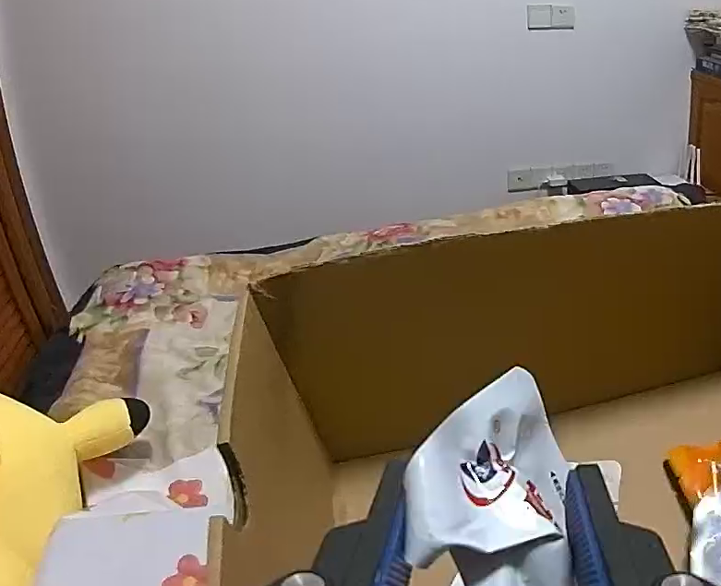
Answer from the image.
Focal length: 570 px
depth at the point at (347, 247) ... 123 centimeters
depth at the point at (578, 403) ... 32 centimeters
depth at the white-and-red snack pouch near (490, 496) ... 10 centimeters
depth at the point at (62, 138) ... 180 centimeters
